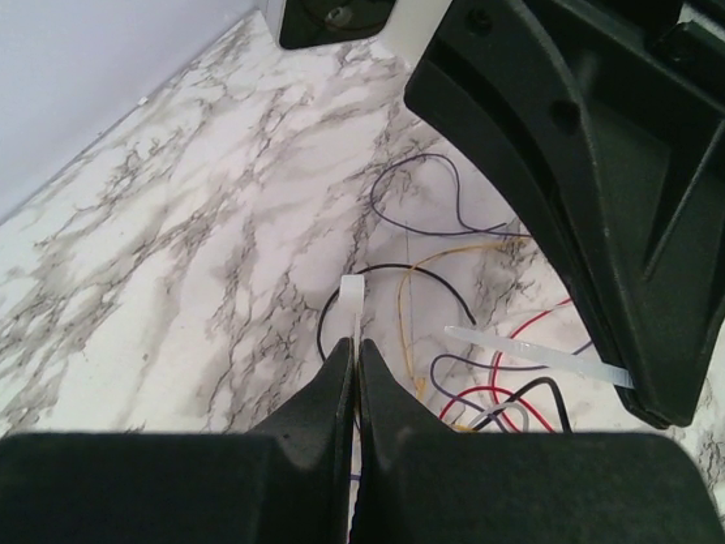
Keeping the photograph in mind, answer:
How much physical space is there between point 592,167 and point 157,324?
351 mm

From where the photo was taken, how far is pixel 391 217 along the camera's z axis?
16.48 inches

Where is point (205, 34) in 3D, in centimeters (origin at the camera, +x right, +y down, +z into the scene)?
(-22.8, -34.3, 74.5)

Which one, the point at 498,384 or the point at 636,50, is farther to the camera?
the point at 498,384

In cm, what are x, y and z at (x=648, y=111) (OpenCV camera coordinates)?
(7.8, -4.4, 13.9)

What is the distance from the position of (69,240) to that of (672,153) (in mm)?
505

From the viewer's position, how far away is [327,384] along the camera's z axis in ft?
0.35

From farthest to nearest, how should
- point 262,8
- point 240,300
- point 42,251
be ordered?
point 42,251, point 240,300, point 262,8

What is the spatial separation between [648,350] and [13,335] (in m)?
0.47

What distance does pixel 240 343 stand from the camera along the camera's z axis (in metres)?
0.37

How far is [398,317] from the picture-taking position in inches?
13.95

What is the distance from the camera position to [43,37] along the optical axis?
56.6 cm

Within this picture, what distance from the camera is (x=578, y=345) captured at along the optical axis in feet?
1.03

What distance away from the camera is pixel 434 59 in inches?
5.98

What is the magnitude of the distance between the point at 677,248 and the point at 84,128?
2.199ft

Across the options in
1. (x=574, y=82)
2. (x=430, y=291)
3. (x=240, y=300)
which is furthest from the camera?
(x=240, y=300)

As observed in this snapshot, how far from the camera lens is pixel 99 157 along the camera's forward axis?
0.58 meters

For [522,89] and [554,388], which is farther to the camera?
[554,388]

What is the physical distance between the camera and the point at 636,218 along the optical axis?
0.443 feet

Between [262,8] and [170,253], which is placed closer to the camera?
[262,8]

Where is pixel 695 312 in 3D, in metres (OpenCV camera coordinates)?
(0.087, 0.011, 0.131)

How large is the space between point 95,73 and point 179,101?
108mm

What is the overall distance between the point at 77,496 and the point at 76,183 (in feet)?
1.99
